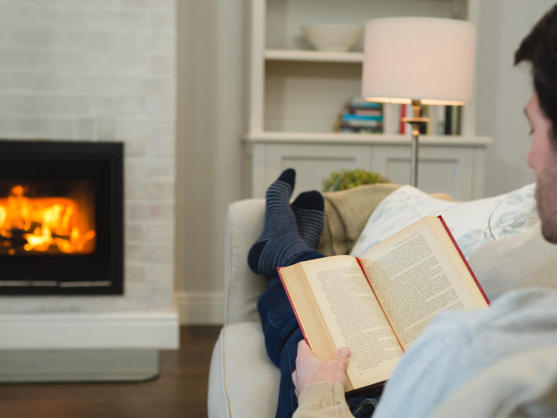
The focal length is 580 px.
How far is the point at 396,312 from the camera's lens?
3.18ft

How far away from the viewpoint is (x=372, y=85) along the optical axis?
1.83 m

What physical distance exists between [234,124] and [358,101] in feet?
2.05

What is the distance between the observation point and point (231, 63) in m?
2.92

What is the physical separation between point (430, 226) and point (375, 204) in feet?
2.07

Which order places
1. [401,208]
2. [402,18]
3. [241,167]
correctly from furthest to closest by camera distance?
[241,167] > [402,18] > [401,208]

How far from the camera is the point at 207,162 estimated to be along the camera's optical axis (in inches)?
117

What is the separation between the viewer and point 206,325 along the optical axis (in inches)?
119

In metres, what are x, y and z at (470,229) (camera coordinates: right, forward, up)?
(0.37, 1.14, -0.04)

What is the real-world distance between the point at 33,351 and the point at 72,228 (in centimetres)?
55

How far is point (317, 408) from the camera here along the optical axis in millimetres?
788

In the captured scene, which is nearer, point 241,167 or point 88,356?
point 88,356

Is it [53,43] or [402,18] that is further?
[53,43]

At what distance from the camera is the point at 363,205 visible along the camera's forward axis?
1.58m

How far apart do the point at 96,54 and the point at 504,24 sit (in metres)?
2.09

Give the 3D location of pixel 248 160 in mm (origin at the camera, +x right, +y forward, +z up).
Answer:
(-149, 2877, 240)

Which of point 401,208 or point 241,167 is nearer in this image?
point 401,208

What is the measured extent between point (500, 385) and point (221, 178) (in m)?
2.66

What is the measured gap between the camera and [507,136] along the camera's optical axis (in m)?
3.20

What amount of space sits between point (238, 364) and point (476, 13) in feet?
7.31

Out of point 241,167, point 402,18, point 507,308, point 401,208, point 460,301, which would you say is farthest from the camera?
point 241,167

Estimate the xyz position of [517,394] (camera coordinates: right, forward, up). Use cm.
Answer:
(15, 37, -12)

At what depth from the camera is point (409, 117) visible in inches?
108
